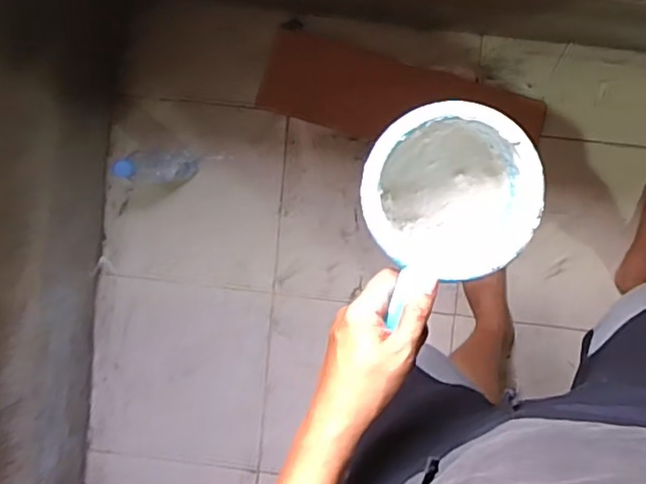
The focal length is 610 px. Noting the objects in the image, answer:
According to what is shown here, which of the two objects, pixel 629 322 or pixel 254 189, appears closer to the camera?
pixel 629 322

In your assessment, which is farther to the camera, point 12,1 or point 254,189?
point 254,189

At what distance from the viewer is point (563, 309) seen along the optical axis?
120.6 centimetres

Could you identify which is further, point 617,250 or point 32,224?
point 32,224

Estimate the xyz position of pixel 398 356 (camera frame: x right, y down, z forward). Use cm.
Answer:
(6.1, 8.4, 46.7)

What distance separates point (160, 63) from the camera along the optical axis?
4.523ft

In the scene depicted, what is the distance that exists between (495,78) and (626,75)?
0.882 ft

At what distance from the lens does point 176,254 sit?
1.443m

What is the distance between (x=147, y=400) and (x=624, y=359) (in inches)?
45.71

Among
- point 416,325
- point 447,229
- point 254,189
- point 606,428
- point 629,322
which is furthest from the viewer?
point 254,189

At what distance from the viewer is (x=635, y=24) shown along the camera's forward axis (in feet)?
3.429

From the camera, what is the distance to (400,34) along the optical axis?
4.074ft

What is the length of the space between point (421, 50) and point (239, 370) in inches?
31.81

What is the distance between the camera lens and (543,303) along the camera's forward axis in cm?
122.6

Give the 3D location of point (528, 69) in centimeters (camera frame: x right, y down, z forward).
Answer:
(42.9, -36.1, 117.0)

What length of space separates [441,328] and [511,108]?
1.647 ft

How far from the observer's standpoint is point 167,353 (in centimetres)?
149.1

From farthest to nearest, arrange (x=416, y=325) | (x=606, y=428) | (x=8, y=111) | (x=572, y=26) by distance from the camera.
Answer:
(x=8, y=111) → (x=572, y=26) → (x=416, y=325) → (x=606, y=428)

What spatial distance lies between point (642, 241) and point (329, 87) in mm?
742

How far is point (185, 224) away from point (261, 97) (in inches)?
12.74

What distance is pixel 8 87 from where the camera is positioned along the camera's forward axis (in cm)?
118.5

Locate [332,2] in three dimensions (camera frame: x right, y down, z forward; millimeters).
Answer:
(26, -500, 1232)

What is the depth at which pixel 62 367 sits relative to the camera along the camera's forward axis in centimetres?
144.0
